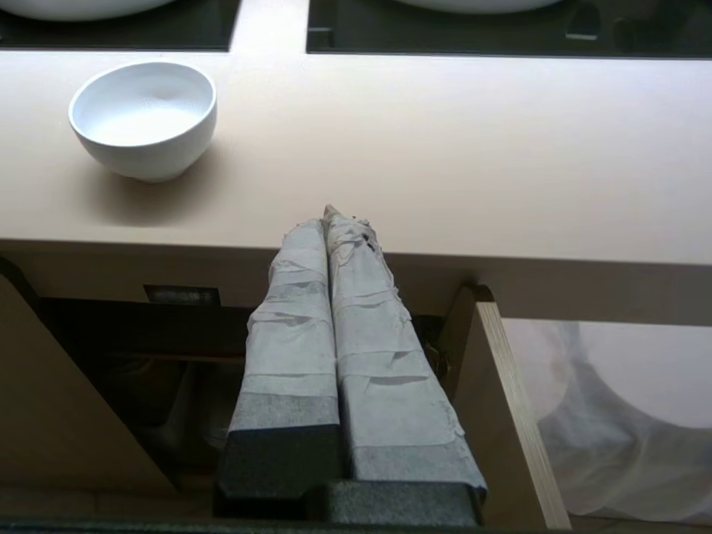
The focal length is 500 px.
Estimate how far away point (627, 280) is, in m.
0.378
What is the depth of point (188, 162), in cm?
39.6
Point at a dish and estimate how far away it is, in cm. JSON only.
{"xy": [141, 109], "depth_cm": 43.9}
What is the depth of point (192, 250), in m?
0.382
